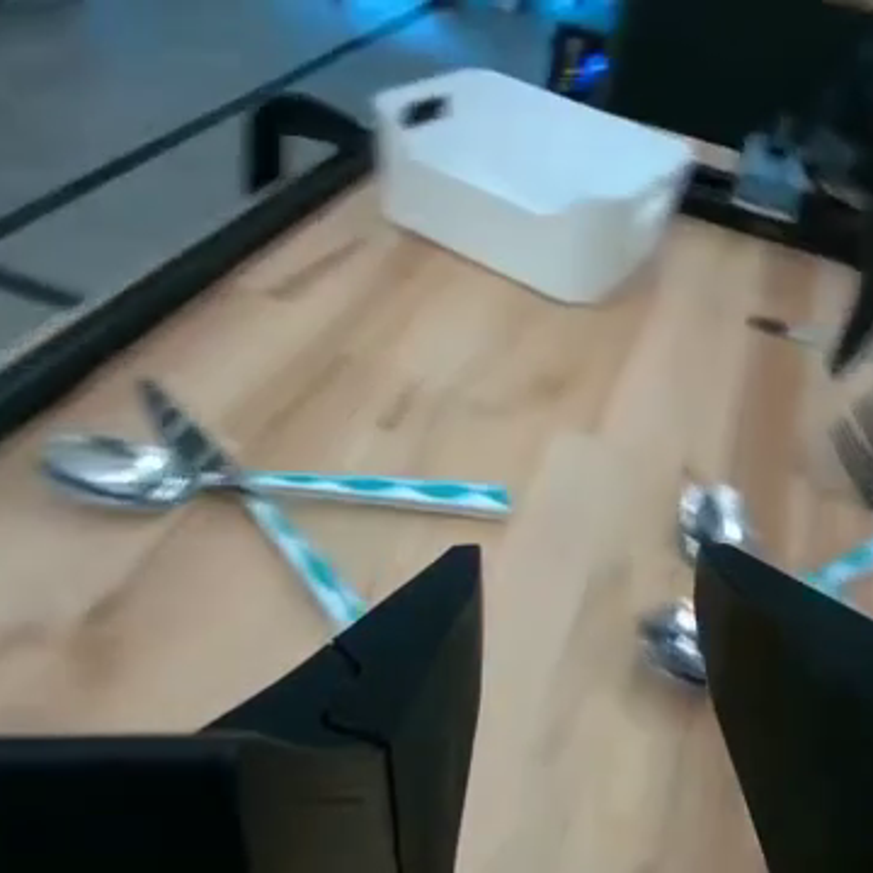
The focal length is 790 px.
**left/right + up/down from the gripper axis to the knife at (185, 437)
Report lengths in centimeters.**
16.9 centimetres to the left, 6.9 centimetres down

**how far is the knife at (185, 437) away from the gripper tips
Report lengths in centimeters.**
31.2 centimetres

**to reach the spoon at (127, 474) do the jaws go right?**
no

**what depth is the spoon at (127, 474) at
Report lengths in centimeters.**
33.3 centimetres

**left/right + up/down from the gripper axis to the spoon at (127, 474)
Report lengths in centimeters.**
17.8 centimetres to the left, 7.0 centimetres down

